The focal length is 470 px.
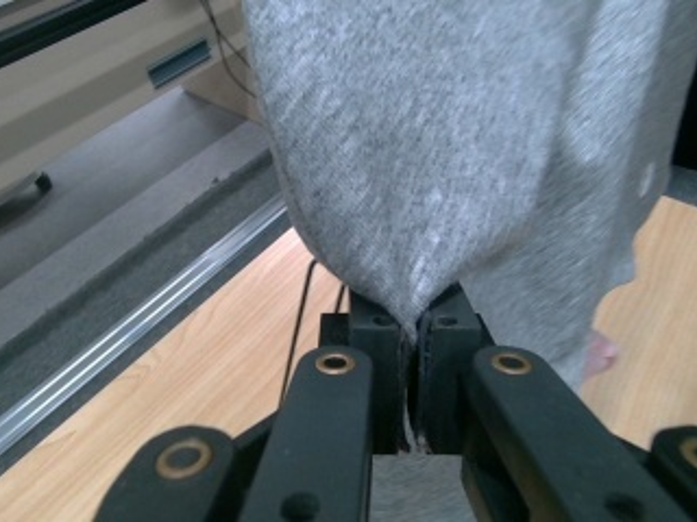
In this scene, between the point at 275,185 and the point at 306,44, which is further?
the point at 275,185

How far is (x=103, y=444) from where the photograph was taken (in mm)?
412

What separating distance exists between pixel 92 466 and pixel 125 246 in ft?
3.702

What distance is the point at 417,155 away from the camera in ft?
0.297

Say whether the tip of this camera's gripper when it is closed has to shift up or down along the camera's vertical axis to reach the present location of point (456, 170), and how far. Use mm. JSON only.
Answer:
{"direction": "up", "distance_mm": 24}

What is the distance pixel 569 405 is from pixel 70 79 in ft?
4.553

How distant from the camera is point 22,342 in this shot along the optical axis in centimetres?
122.6

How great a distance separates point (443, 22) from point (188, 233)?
4.676 feet

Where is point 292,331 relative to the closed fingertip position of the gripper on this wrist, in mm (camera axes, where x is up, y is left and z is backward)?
(-64, 65, -355)

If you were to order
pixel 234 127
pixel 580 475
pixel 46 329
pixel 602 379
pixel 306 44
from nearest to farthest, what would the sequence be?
pixel 580 475, pixel 306 44, pixel 602 379, pixel 46 329, pixel 234 127

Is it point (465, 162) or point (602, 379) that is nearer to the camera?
point (465, 162)

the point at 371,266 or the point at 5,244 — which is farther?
the point at 5,244

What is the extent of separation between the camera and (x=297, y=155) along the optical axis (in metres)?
0.090

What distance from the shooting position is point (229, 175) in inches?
62.27

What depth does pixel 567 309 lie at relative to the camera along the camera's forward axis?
0.164 m

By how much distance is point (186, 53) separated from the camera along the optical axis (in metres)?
1.352

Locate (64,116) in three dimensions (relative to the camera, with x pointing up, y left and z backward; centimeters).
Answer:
(36.7, 71.9, -117.8)

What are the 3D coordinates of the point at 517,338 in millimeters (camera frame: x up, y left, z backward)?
(-27, -58, -164)

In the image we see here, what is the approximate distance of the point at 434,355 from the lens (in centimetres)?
8.3

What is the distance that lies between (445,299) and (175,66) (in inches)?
57.75

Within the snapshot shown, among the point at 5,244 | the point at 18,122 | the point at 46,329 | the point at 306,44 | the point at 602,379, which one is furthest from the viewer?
the point at 5,244

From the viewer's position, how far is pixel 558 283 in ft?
0.511

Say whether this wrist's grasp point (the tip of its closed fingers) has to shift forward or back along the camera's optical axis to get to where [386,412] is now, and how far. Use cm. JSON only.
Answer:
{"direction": "back", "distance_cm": 2.8}

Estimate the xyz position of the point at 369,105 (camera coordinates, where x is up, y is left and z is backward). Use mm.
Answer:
(29, -4, -87)

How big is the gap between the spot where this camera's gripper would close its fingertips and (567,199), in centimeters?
6.0

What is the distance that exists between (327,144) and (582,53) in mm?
64

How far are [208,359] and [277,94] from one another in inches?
16.20
